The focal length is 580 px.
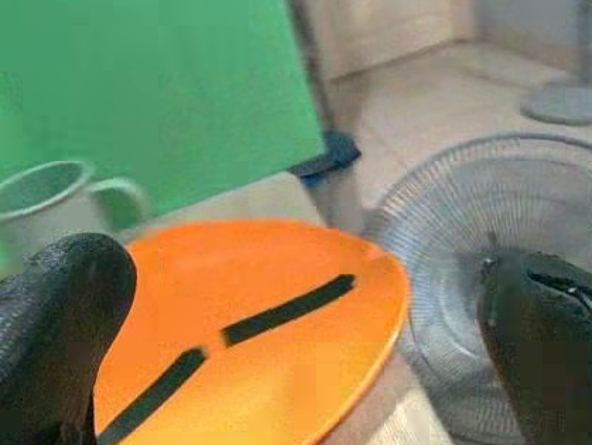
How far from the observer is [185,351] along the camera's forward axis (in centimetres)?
31.3

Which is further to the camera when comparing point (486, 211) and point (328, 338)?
point (486, 211)

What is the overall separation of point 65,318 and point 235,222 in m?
0.332

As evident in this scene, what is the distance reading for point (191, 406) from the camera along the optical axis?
0.276m

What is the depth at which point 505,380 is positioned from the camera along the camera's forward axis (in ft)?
0.309

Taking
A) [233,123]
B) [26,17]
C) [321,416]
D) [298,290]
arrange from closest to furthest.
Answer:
[321,416] < [298,290] < [26,17] < [233,123]

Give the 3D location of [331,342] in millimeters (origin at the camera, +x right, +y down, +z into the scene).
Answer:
(17, 58, 280)

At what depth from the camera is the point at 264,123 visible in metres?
0.464

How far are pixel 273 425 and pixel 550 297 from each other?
185 millimetres

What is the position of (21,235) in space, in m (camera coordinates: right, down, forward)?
(-0.183, 0.009, 0.371)

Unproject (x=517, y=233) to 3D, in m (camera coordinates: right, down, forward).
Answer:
(0.322, 0.017, 0.864)

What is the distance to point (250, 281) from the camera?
1.144 feet

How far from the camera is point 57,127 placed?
430 mm

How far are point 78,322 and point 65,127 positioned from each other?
0.395 m

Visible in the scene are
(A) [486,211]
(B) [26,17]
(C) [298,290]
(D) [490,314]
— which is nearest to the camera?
(D) [490,314]

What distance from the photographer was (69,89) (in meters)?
0.419

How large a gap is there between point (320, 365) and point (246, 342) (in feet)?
0.169

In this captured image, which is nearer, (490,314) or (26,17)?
(490,314)

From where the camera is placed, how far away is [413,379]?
259 millimetres

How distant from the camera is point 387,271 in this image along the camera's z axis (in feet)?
0.996

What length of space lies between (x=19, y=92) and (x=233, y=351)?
0.262 meters

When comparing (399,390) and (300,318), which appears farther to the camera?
(300,318)

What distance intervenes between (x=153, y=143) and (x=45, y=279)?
393mm
